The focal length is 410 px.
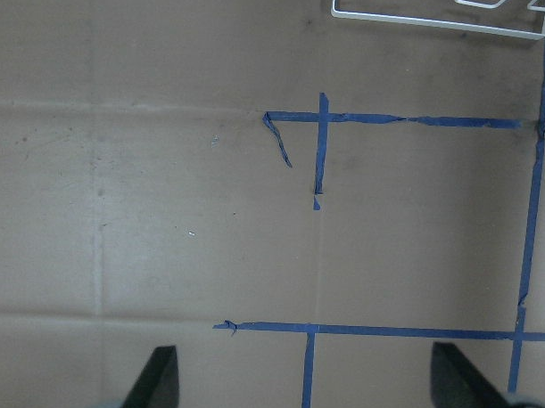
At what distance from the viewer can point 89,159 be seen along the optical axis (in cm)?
46.0

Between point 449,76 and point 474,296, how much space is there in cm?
24.8

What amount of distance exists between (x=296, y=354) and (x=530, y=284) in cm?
27.9

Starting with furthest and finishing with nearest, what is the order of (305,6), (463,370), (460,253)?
(460,253) → (305,6) → (463,370)

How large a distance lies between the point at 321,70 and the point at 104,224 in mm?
296

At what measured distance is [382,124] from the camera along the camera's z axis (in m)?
0.454

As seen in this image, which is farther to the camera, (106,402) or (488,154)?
(106,402)

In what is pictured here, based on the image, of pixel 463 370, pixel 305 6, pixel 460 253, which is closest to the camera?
pixel 463 370

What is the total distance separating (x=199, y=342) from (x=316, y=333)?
137 millimetres

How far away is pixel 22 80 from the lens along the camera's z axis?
451 millimetres

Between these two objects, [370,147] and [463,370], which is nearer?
[463,370]

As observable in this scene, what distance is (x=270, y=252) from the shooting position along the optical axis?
1.546ft

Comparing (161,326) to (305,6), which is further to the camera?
(161,326)

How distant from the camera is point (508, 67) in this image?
0.445m

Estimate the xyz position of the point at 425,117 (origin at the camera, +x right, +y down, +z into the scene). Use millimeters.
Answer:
(167, -95, 452)

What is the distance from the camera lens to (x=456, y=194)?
1.515ft

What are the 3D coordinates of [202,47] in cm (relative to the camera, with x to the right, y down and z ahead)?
(-7.5, -16.8, 44.6)

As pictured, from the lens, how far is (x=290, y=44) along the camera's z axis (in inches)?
17.52

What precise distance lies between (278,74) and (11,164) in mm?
314

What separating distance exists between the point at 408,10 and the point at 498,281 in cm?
31.6

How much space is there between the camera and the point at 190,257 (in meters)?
0.473

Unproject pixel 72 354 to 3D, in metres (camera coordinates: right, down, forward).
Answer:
(-0.236, 0.178, 0.488)

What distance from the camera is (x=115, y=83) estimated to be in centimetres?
45.1
